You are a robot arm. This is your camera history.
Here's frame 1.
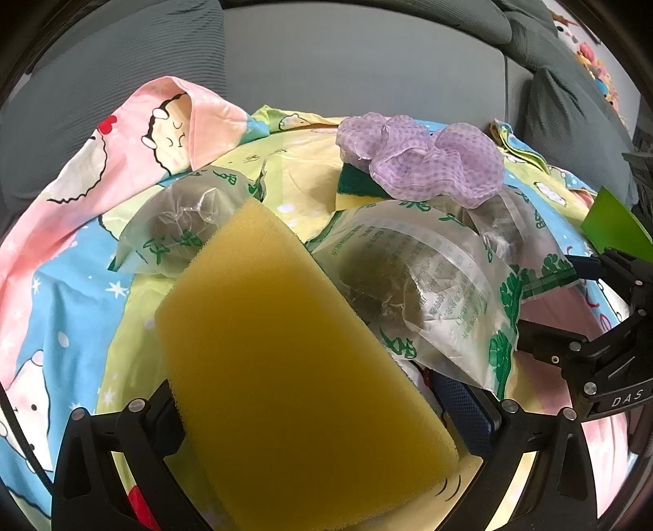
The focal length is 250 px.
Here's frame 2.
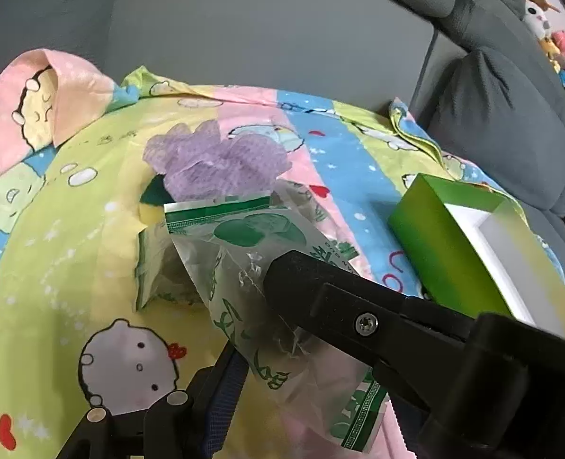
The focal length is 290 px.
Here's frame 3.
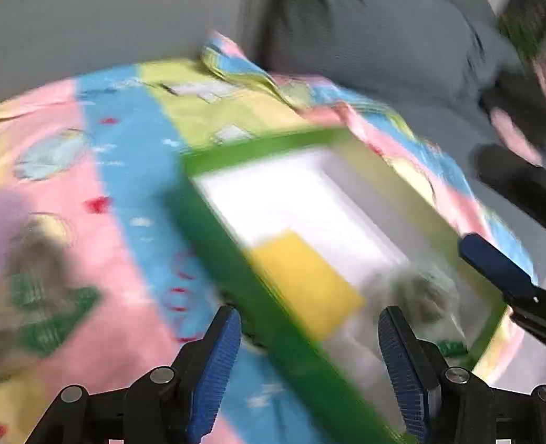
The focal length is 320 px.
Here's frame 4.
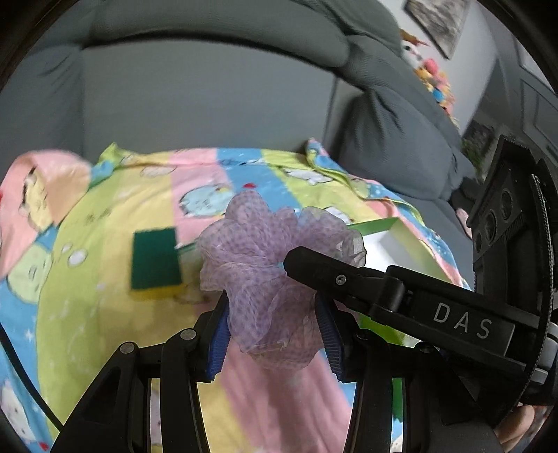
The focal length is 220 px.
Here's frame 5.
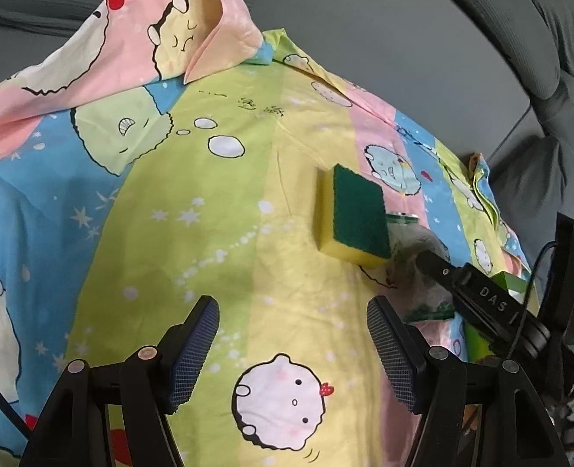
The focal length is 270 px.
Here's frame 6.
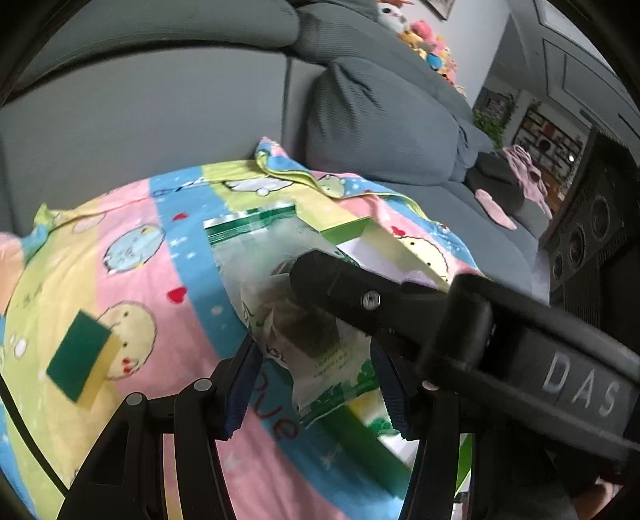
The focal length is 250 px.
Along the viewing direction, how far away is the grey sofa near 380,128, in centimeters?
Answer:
I'd estimate 49.7 cm.
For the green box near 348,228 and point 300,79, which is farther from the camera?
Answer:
The farther one is point 300,79.
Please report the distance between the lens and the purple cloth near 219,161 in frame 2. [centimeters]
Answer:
I'd say 20.6 cm.
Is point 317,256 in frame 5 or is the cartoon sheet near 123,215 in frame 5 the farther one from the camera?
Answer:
Point 317,256 in frame 5.
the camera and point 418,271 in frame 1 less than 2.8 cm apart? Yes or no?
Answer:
no
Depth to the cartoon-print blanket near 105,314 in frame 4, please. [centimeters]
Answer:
The depth is 16.9 cm.
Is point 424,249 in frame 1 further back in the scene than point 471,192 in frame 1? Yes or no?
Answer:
no
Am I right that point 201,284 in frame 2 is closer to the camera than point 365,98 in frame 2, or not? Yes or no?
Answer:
yes
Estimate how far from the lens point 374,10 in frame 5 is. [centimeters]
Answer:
I'd estimate 33.4 cm.
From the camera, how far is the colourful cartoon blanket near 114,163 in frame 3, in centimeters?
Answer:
Roughly 32.8 cm.
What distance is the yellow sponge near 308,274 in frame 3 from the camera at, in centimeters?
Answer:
25.5 cm.
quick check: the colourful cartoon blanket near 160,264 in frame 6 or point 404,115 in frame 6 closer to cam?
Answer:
The colourful cartoon blanket near 160,264 in frame 6 is the nearer one.
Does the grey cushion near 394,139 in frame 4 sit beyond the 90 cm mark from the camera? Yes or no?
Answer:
no
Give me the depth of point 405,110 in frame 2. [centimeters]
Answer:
Roughly 51.4 cm.
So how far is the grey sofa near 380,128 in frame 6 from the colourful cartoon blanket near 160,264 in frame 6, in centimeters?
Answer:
I get 53.0 cm.
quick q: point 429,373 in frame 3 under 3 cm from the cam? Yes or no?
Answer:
no
